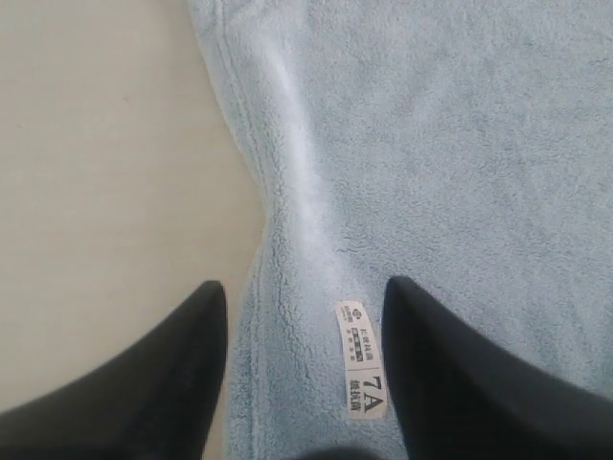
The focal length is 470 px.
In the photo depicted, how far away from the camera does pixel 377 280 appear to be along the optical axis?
0.889 ft

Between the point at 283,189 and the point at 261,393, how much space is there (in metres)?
0.119

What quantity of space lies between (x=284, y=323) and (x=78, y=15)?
26.4 cm

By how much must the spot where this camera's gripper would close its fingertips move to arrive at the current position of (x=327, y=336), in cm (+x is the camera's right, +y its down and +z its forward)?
(1.1, 4.3, 15.5)

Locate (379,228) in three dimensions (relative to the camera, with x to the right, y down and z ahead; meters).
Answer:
(0.045, 0.012, 0.280)

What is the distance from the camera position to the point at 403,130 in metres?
0.299

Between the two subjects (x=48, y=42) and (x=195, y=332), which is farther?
(x=48, y=42)

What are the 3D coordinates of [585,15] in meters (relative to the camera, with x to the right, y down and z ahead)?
(0.190, -0.130, 0.322)

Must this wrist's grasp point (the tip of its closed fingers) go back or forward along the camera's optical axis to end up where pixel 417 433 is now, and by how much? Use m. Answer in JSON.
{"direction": "back", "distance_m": 0.023}

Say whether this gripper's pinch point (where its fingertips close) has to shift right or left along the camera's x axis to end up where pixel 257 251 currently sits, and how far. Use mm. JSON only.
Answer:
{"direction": "left", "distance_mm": 30}

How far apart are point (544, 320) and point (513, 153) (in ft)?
0.328

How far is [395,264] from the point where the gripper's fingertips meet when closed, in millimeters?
162

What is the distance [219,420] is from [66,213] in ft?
0.507

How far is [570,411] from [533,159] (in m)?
0.258

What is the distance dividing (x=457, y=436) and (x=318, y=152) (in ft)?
0.770

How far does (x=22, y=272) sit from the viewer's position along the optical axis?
0.282 metres

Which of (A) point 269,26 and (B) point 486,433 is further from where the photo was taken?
(A) point 269,26

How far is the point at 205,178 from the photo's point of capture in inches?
11.62

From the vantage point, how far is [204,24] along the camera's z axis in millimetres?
333

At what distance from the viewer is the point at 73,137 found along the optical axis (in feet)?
1.016

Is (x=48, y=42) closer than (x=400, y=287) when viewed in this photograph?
No

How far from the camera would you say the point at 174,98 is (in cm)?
31.5

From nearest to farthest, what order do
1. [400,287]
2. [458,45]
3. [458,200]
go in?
[400,287], [458,200], [458,45]

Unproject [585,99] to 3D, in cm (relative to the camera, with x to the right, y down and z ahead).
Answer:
(17.8, -6.9, 30.1)

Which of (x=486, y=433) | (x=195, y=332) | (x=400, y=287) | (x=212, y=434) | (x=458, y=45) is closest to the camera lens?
(x=486, y=433)

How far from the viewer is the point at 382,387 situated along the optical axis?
26.0 centimetres

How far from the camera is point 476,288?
0.266 metres
